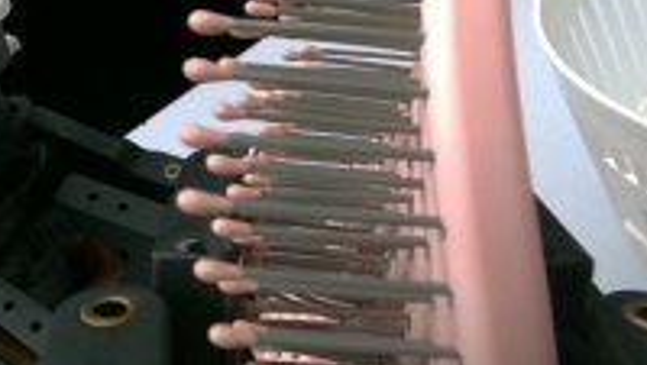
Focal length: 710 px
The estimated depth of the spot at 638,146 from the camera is 16 cm.
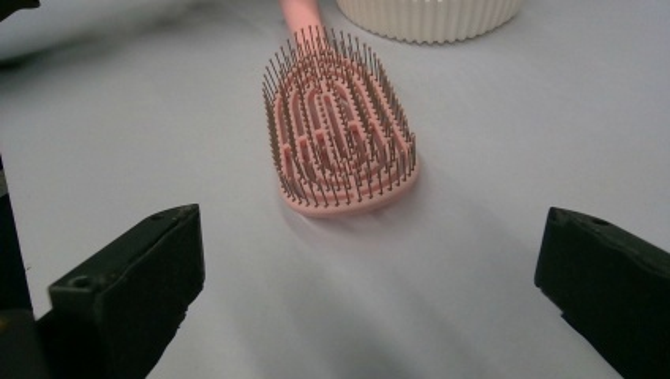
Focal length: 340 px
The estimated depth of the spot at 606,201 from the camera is 15 cm.
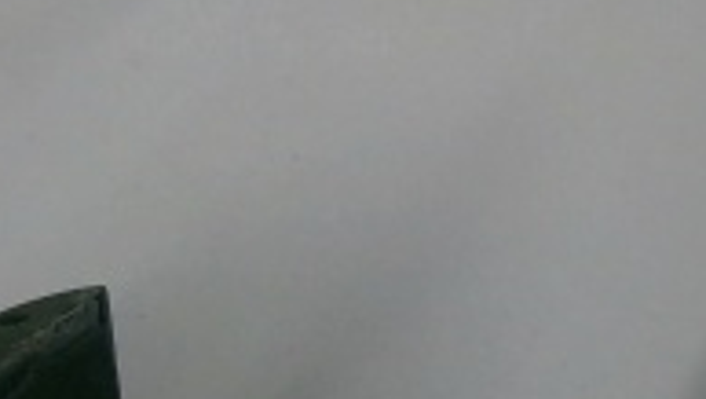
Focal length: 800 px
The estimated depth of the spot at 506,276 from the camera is 13 cm.
